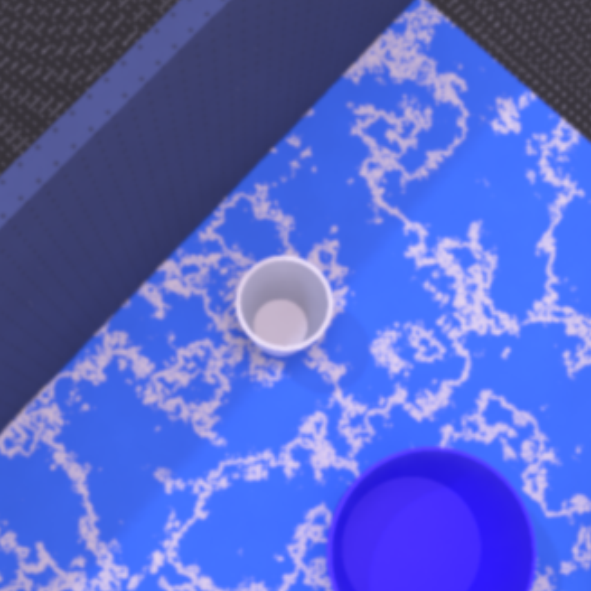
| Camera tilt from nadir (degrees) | 12 |
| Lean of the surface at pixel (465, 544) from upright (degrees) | 90 |
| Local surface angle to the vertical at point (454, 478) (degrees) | 16 |
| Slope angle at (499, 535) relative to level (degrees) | 77 |
